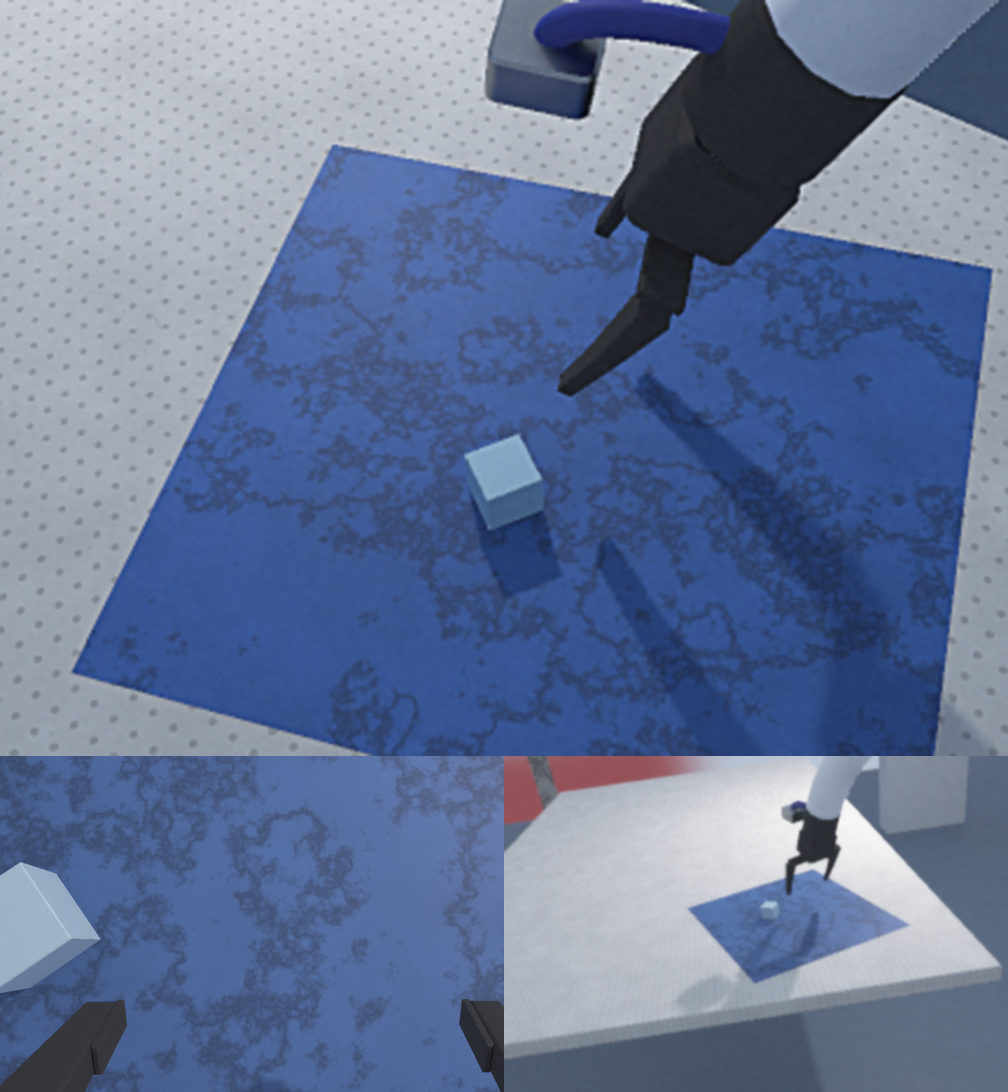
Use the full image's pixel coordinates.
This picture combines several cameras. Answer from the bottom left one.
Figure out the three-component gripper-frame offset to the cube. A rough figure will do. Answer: Left 77 mm, up 12 mm, forward 25 mm
